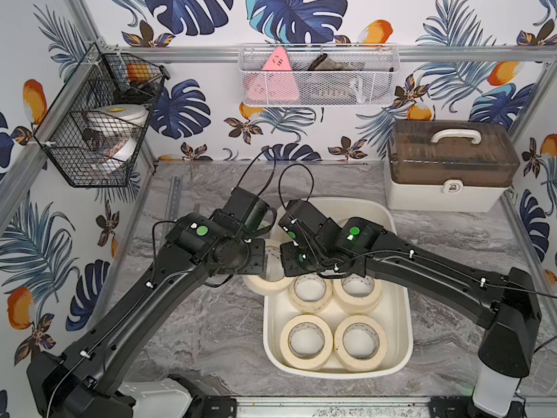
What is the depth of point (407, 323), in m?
0.804
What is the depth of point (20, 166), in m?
0.678
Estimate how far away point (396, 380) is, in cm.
81.3
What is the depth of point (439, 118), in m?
1.123
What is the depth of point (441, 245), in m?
1.032
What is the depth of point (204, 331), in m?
0.880
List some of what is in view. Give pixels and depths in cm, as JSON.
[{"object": "pink triangular object", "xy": [276, 82], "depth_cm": 88.6}, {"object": "black wire basket", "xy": [91, 135], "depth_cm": 95.8}, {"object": "brown lidded storage box", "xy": [454, 167], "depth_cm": 98.4}, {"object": "white object in basket", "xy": [110, 128], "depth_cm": 82.2}]
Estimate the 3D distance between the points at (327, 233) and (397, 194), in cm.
49.6
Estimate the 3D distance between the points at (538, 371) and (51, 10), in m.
1.346
